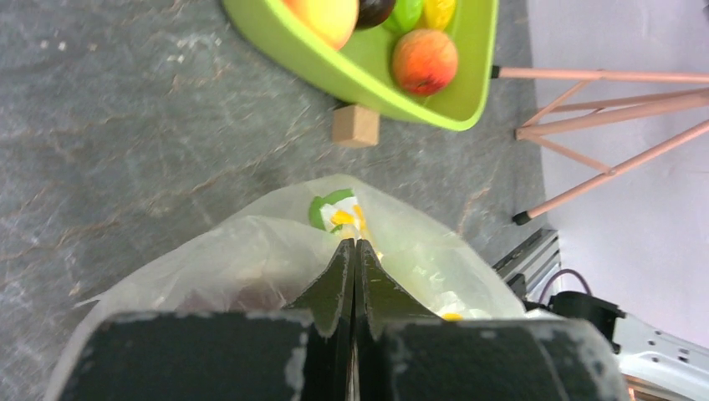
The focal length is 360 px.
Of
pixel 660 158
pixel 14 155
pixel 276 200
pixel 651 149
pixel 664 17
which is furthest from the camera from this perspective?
pixel 660 158

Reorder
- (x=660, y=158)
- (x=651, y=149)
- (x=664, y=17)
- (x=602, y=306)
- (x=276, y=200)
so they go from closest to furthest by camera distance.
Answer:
(x=276, y=200), (x=602, y=306), (x=651, y=149), (x=664, y=17), (x=660, y=158)

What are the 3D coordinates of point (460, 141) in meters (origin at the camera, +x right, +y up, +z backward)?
(0.132, 0.081, -0.481)

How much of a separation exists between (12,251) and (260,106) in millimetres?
168

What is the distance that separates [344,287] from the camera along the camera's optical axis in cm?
9.5

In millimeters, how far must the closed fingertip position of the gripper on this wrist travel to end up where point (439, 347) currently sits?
118

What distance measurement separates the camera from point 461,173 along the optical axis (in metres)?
0.485

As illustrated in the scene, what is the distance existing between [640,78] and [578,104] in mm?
153

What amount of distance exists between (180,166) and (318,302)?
7.51 inches

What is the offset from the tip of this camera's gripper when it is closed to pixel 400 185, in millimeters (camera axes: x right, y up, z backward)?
(46, 36, -244)

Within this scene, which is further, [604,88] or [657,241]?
[657,241]

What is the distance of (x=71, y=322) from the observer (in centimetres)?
19.5

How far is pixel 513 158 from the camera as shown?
60.4 cm

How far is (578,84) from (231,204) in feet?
1.655

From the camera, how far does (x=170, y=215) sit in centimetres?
23.0

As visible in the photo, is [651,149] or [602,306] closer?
[602,306]

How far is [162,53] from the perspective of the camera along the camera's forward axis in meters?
0.227

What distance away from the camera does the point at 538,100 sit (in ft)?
2.240

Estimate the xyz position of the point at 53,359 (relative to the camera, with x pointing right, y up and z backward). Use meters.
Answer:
(-0.162, -0.083, -0.190)

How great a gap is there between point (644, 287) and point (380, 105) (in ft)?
2.262

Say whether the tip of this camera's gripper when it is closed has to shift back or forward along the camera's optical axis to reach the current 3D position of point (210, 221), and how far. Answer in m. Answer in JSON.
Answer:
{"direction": "forward", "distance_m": 0.099}

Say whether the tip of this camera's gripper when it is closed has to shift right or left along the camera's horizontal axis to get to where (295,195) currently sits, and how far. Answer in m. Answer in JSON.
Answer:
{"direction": "left", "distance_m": 0.049}

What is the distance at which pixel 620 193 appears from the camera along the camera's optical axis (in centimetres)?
66.1

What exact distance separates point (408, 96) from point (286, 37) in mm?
197

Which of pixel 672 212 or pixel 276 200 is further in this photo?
pixel 672 212

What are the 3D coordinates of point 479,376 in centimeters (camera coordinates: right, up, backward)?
(1.0, -1.4, -3.0)

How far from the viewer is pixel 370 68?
0.353 meters
